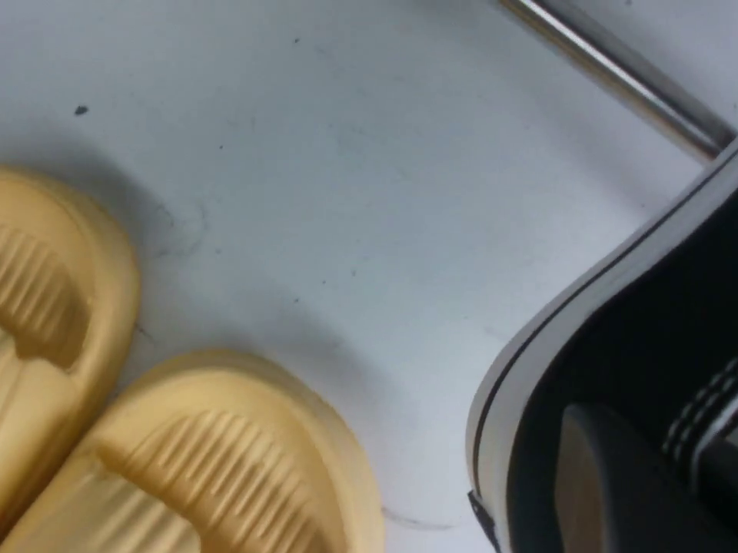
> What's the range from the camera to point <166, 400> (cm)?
Point <166, 400> sits about 19.1 centimetres away.
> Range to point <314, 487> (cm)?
Estimated at 19.6 centimetres.
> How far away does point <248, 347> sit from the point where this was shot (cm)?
Around 22.4 centimetres.
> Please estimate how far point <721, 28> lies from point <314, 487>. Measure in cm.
Looks like 19.5 centimetres.
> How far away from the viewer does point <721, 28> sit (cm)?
Looks like 23.5 centimetres.
